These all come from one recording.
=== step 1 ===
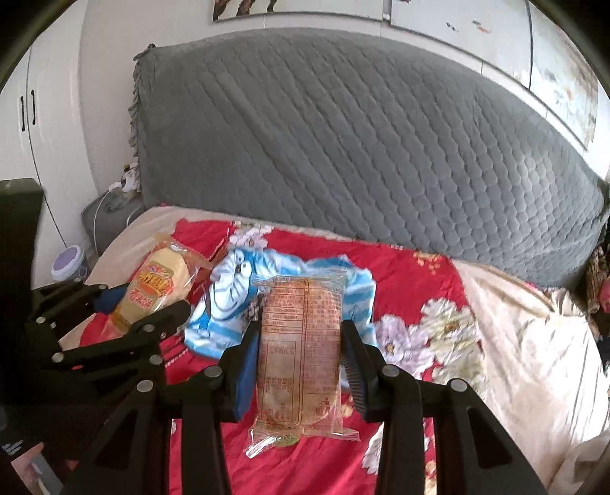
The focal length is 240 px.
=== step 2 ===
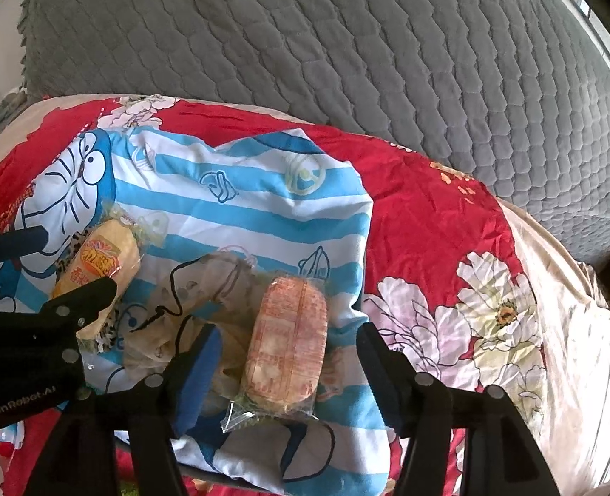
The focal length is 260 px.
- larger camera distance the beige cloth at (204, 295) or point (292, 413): beige cloth at (204, 295)
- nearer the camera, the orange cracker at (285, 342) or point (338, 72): orange cracker at (285, 342)
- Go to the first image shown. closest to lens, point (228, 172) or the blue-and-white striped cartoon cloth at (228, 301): blue-and-white striped cartoon cloth at (228, 301)
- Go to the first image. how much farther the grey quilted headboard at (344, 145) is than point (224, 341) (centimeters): 16.0
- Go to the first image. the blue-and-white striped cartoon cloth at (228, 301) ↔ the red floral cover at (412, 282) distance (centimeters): 40.1
